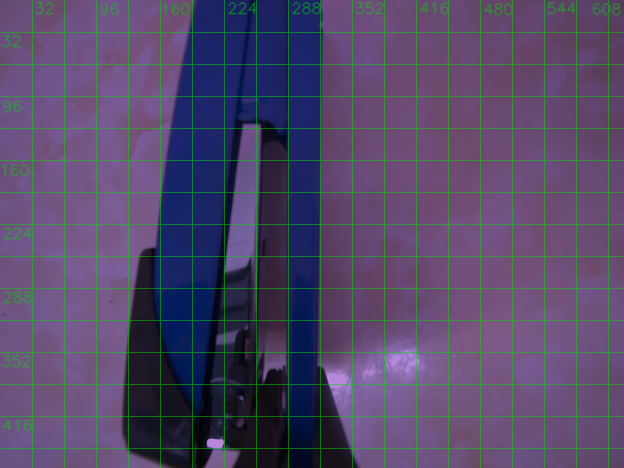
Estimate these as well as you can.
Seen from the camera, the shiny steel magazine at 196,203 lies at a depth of 7.3 cm.
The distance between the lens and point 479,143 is 11.0 cm.
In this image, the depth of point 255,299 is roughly 7.8 cm.
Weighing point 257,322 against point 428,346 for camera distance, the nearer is point 257,322.
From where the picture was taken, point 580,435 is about 12.2 cm away.
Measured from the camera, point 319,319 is 11.5 cm away.
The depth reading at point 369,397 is 11.9 cm.
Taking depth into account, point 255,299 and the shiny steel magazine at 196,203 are 3.2 cm apart.
